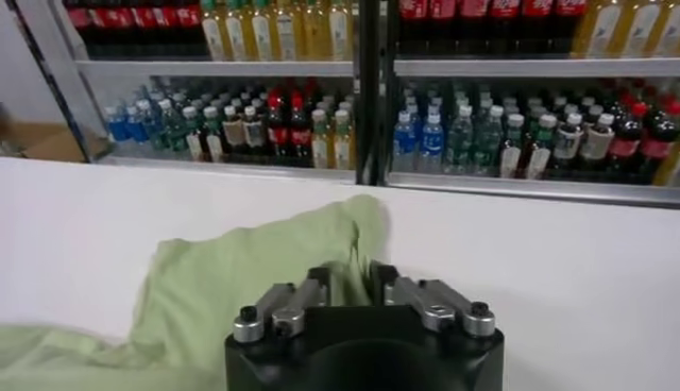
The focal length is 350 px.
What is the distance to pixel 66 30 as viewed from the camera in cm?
105.9

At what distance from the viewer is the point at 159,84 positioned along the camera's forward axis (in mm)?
1123
